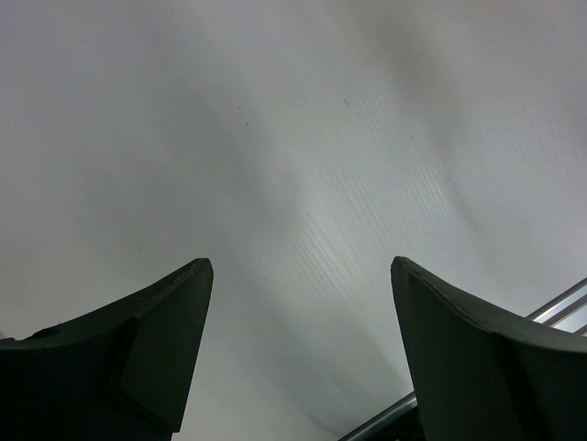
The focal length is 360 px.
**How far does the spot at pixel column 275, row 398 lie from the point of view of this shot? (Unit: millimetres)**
336 millimeters

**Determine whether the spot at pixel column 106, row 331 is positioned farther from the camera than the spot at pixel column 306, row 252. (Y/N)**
N

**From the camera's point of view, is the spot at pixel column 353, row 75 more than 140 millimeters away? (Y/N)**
Y

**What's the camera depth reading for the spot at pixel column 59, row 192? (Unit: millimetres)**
286 millimeters

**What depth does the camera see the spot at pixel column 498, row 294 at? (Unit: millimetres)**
349 millimeters

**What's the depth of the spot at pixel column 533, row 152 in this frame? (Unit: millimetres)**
331 millimeters

